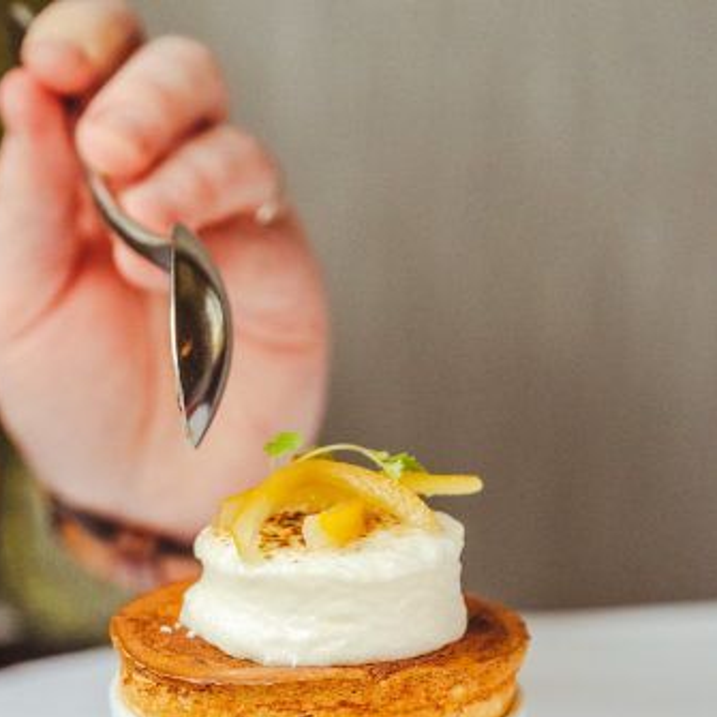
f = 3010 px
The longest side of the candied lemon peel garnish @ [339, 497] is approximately 0.057 m.
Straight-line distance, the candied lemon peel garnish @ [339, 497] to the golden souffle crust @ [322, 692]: 0.051 m.
